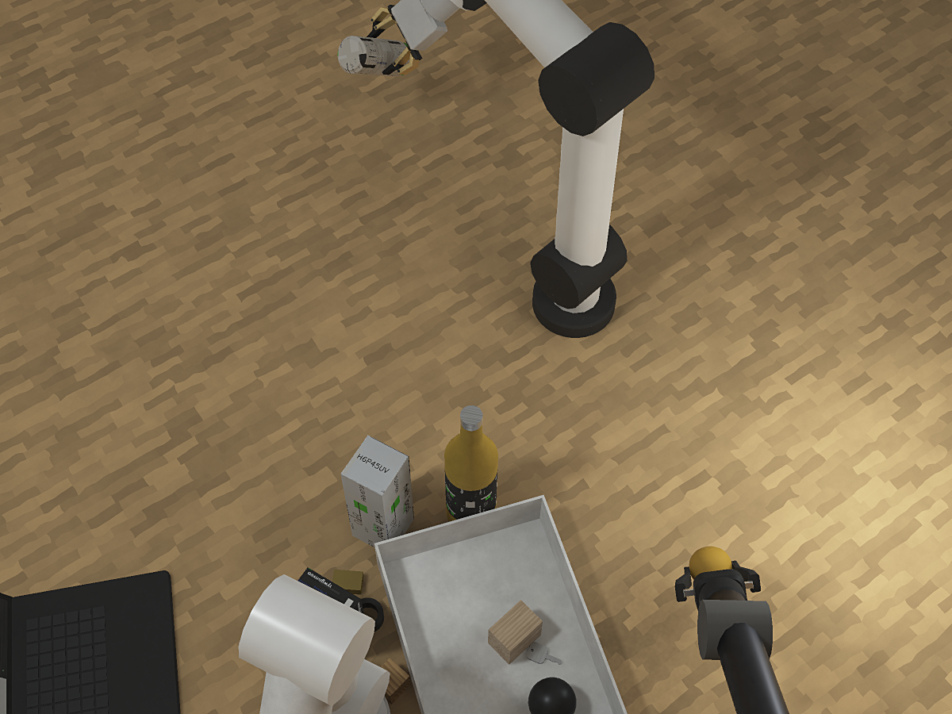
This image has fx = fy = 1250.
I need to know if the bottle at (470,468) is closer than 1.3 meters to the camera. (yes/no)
no
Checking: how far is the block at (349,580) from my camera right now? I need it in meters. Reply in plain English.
Roughly 1.84 meters from the viewpoint.
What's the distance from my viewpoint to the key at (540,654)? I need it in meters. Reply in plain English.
Its depth is about 1.79 meters.
